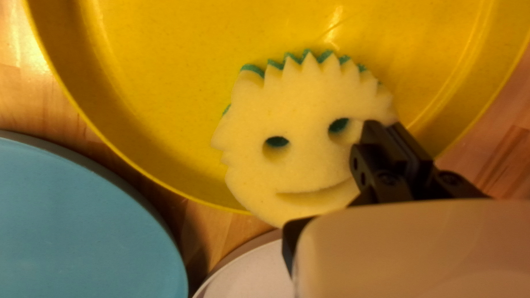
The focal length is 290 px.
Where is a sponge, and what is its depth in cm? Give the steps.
Location: (298, 116)
Edges: (254, 213), (338, 58)
Span in the image = √((338 - 254)² + (213 - 58)²) = 176 px
Physical span ≈ 9.7 cm
Distance from the camera = focal length × physical span / span in the image = 290 × 9.7 / 176 = 16.0 cm
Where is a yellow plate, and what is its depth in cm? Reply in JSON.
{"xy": [166, 82], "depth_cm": 17.2}
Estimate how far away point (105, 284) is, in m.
0.246
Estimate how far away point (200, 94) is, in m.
0.177
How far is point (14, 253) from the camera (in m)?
0.222
